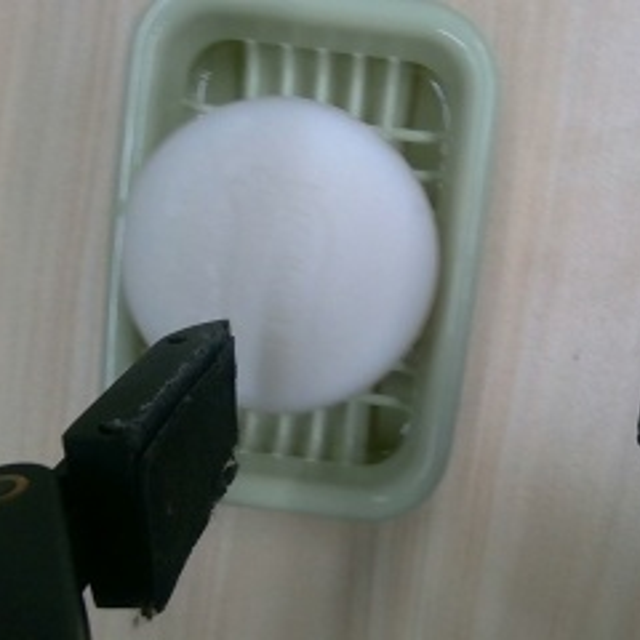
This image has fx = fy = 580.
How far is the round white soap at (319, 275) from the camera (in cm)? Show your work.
Real size ≈ 7.0 cm
Edge pixels: (150, 161), (413, 339)
Size in the image = √((413 − 150)² + (339 − 161)²) = 318 px
Depth = focal length × real size ÷ size in the image = 580 × 7.0 ÷ 318 = 12.8 cm
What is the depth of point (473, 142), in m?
0.14
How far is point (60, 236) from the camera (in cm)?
16.3
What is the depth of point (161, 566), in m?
0.07
